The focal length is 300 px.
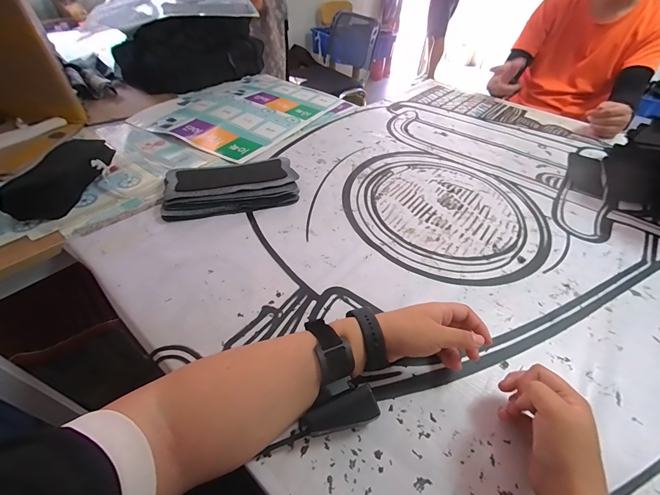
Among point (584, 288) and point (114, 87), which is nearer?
point (584, 288)

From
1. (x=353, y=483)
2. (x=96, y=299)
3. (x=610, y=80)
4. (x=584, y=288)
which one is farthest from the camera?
(x=610, y=80)

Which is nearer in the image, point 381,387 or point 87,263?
point 381,387

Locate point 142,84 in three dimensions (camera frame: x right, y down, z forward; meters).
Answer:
(-0.538, -0.469, 0.874)

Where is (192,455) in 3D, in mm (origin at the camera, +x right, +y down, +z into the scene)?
(-115, 174, 254)

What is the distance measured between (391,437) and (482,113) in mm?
966

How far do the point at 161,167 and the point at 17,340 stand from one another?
511mm

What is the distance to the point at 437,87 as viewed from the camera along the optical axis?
3.511 feet

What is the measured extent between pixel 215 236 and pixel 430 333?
0.358 m

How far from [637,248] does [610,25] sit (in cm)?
103.9

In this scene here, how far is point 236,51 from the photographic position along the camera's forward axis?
0.963 meters

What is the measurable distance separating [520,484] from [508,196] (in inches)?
19.72

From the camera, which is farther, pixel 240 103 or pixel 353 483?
pixel 240 103

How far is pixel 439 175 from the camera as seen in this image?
0.660 m

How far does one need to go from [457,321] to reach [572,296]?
0.242m

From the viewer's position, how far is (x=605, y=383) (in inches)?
14.09

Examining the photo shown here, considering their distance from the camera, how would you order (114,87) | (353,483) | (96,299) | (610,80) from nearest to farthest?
(353,483)
(96,299)
(114,87)
(610,80)

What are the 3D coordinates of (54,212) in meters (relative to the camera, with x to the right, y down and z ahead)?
(-0.486, -0.061, 0.537)

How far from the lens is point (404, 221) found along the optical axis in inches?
21.38

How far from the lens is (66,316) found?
739 millimetres

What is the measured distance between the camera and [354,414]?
293 mm

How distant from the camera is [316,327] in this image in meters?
0.324

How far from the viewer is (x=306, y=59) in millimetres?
2452
